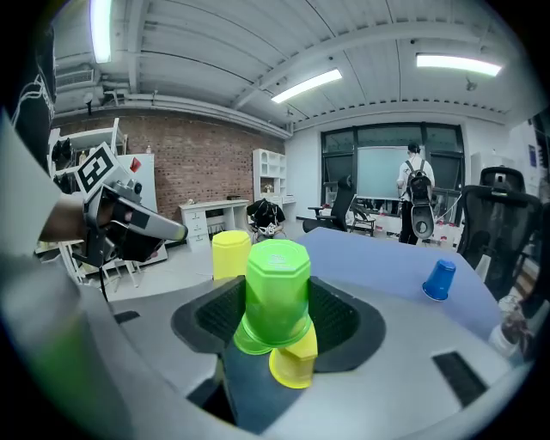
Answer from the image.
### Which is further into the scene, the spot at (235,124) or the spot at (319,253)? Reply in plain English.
It's the spot at (235,124).

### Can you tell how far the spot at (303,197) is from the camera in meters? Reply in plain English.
It's roughly 3.71 m from the lens.

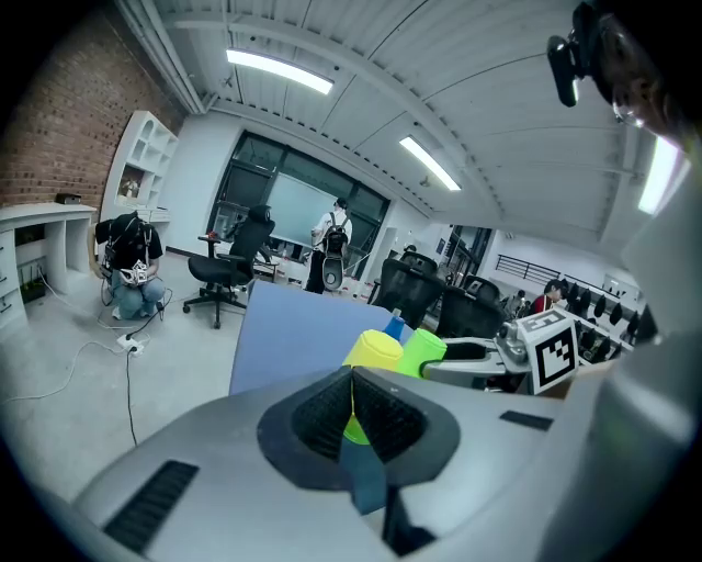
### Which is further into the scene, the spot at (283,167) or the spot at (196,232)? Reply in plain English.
It's the spot at (283,167).

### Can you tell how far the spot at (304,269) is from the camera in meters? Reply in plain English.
It's roughly 3.07 m from the lens.

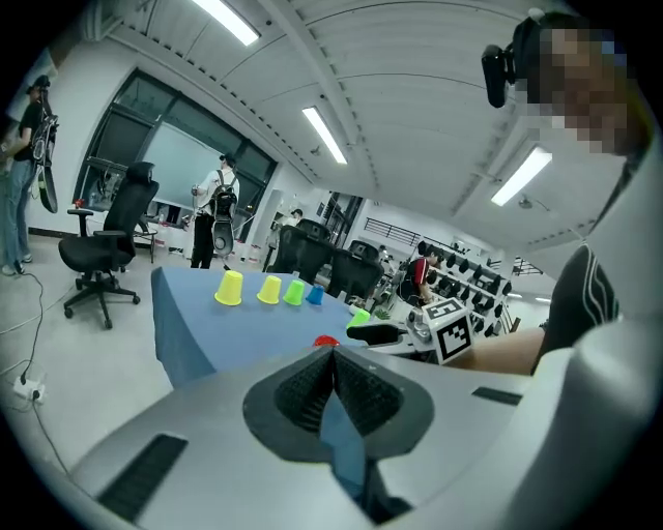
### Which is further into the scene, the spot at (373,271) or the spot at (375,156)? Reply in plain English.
It's the spot at (375,156).

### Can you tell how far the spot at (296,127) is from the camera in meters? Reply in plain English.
It's roughly 2.30 m from the lens.

